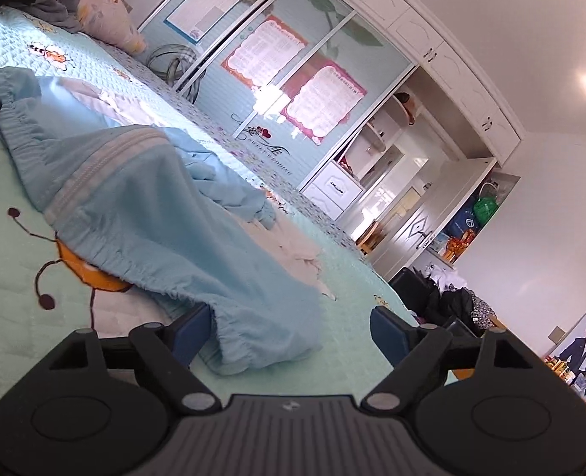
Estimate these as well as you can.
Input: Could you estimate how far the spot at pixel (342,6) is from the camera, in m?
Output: 2.15 metres
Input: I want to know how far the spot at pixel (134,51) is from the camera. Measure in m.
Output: 1.38 metres
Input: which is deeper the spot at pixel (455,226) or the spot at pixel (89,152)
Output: The spot at pixel (455,226)
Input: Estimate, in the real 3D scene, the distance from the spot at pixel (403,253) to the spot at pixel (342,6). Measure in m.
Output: 2.33 metres
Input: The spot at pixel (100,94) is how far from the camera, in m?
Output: 0.37 metres
